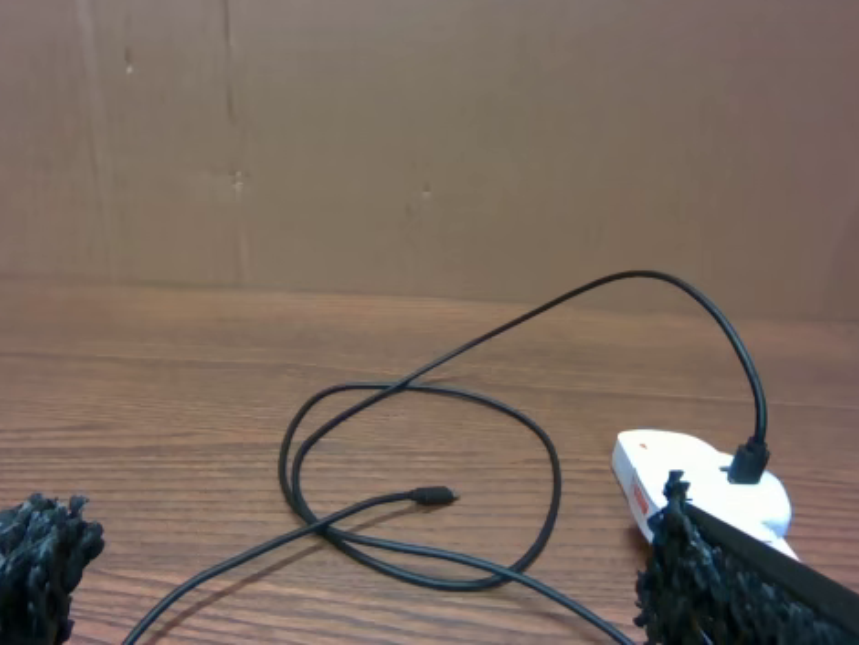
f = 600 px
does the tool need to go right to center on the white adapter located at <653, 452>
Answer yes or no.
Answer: yes
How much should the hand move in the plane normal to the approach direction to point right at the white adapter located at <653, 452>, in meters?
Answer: 0.171 to the right, 0.155 down
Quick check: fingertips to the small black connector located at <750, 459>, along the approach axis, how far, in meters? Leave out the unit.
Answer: 0.163
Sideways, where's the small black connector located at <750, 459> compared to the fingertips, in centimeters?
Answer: 18.6 to the right
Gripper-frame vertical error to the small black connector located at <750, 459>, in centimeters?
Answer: 11.5 down
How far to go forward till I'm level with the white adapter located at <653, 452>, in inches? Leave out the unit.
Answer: 8.7
